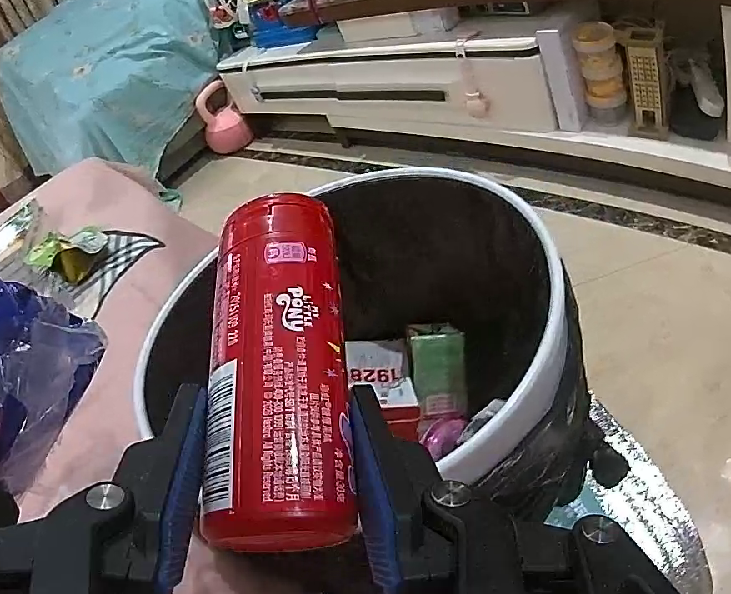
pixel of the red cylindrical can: (278, 378)
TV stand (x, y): (512, 78)
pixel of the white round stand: No white round stand in view
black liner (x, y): (575, 402)
